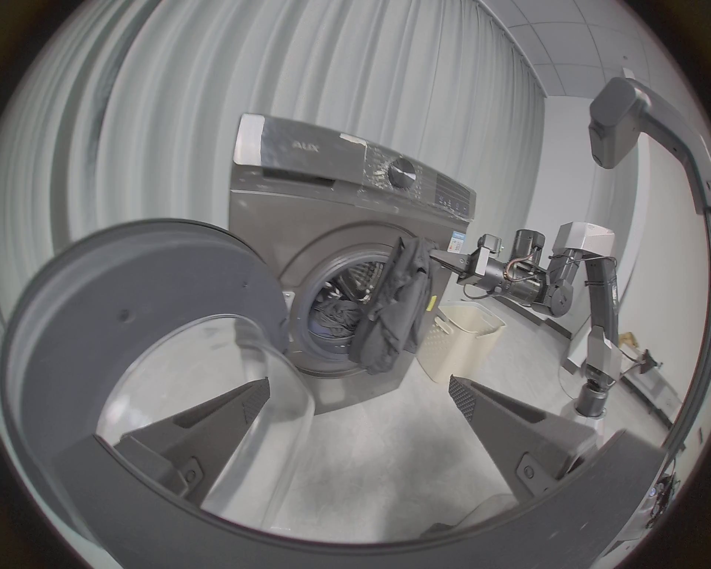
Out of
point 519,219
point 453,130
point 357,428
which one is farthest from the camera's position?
point 519,219

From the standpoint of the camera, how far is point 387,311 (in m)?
0.34

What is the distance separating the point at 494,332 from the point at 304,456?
3.274 ft

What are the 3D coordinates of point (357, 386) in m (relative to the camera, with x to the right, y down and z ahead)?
(0.007, 0.368, 0.634)

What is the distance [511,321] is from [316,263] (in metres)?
2.35

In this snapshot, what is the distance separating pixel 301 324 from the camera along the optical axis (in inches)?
16.53

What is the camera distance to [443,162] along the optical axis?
3.310 ft

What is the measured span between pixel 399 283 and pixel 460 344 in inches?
25.65

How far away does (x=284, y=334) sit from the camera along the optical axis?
350 millimetres

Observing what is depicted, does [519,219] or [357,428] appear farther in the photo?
[519,219]

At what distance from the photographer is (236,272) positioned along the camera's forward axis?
18.1 cm

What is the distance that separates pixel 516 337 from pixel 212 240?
86.30 inches

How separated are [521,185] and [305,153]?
2.32 m

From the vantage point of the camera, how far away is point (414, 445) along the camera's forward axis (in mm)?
575

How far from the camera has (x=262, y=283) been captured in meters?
0.24

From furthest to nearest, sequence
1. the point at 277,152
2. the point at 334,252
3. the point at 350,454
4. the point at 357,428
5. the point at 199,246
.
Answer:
1. the point at 357,428
2. the point at 350,454
3. the point at 334,252
4. the point at 277,152
5. the point at 199,246

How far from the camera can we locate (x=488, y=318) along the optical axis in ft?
3.18

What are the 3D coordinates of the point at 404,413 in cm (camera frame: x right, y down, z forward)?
(20.8, 55.3, 70.6)

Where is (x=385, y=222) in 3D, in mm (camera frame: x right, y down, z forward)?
(63, -129, 390)

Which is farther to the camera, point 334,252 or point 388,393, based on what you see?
point 388,393

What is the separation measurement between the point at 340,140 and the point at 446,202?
11.43 inches

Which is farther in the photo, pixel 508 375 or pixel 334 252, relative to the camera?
pixel 508 375

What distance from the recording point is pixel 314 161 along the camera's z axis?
0.897 ft
